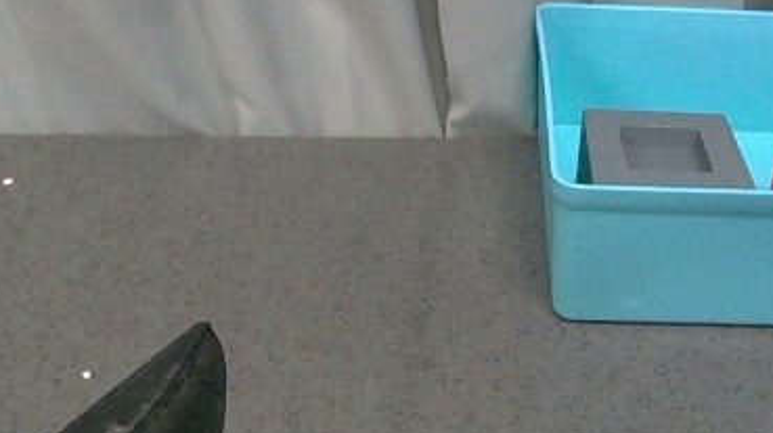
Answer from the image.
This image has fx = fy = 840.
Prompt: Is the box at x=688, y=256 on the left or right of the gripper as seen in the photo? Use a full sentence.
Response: The box at x=688, y=256 is positioned to the gripper's right.

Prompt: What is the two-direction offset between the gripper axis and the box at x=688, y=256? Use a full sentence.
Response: To line the gripper up with the box at x=688, y=256 in its own frame, it should move 9.9 cm to the right and 18.7 cm down.

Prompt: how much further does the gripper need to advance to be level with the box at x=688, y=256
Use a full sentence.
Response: For the fingertips to be even with the box at x=688, y=256, the arm must advance 29.0 cm.

